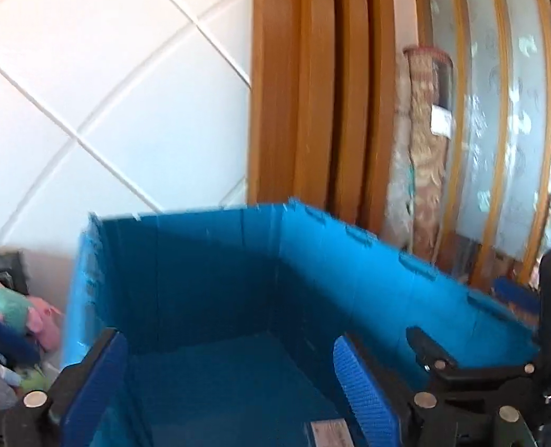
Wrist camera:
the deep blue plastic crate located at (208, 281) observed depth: 611 mm
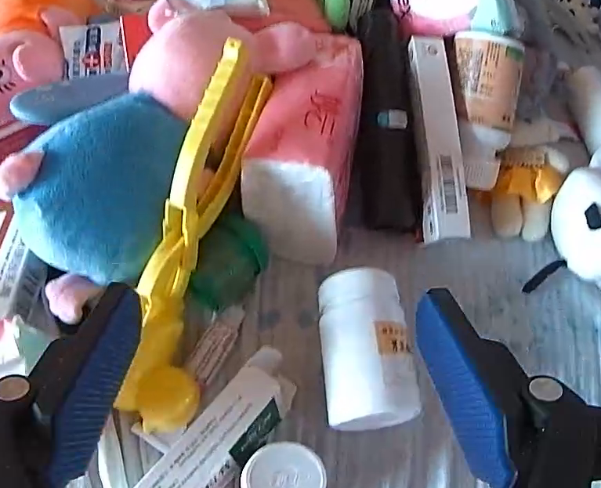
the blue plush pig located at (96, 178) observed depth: 209 mm
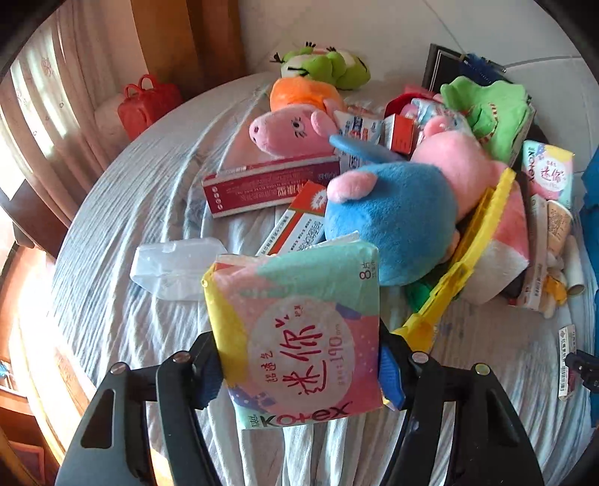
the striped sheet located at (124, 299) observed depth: 195 mm
